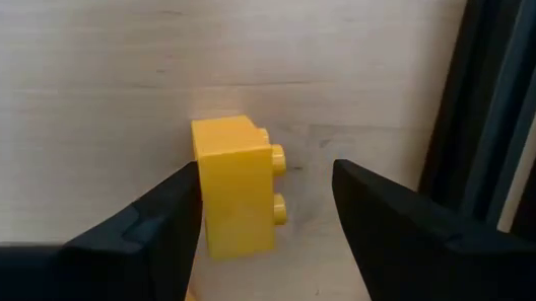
the yellow block span across (millimeters) = 20
the yellow block actual length (millimeters) = 43
dist the tabletop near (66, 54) to the yellow block near (236, 184) (millimeters) = 66
